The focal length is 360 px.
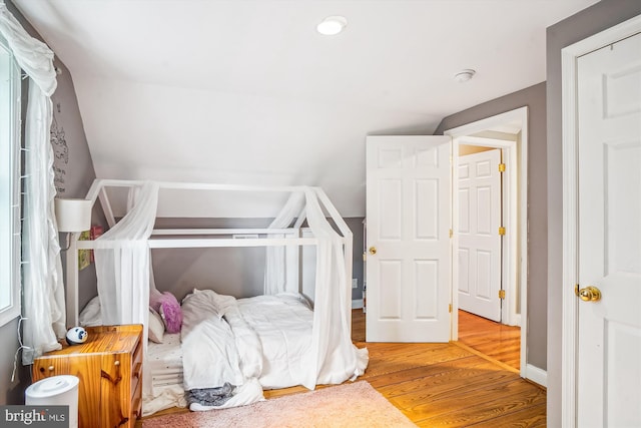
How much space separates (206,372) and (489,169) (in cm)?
369

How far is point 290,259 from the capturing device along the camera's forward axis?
3.85 metres

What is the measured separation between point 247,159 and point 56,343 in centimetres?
211

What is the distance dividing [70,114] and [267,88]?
1.38 meters

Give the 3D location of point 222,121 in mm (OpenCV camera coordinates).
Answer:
(-825, -778, 3039)

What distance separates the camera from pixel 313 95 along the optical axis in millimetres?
2906

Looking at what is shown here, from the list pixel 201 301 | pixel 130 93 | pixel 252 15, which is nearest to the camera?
pixel 252 15

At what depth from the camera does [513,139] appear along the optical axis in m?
4.06

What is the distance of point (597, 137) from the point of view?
167cm

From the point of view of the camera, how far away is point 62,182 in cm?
232

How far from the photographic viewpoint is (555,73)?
1.86 meters

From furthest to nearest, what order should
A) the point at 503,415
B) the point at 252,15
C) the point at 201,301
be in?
the point at 201,301, the point at 503,415, the point at 252,15

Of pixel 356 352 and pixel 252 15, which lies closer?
pixel 252 15

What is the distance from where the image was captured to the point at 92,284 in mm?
3027

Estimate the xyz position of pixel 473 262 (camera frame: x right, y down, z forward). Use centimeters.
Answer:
(190, 60, 448)

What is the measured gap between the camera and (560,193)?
6.03 feet

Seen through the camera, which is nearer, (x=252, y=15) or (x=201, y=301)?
(x=252, y=15)

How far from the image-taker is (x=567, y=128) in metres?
1.78

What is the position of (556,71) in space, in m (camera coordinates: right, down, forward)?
(1.21, -0.73, 1.85)

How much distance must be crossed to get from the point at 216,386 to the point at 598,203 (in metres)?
2.42

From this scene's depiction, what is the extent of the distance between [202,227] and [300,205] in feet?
3.62

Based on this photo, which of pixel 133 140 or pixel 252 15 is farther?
pixel 133 140

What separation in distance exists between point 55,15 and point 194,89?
1092 millimetres
